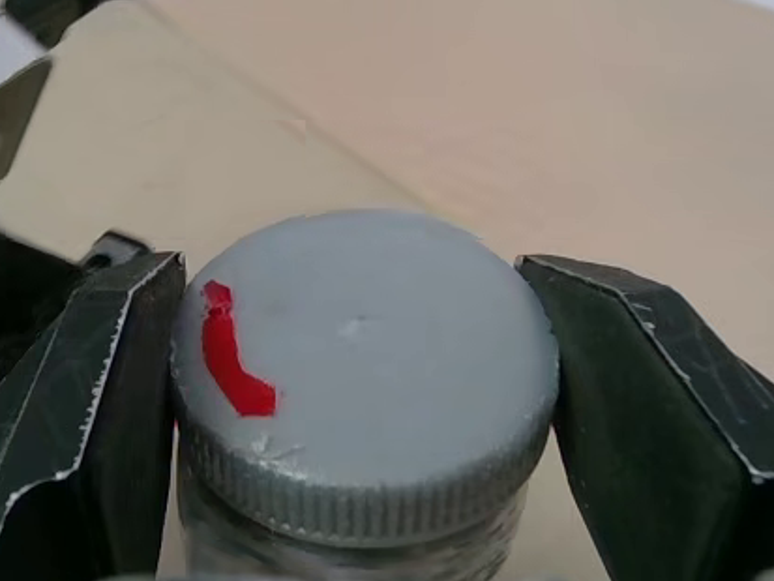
Planning a pinch grasp: is the grey lid narrower than the 3 inches finger gap? Yes or no?
Yes
Work out how far the grey lid is from the camera's viewpoint. (in inches) A rough figure will do.
3 inches
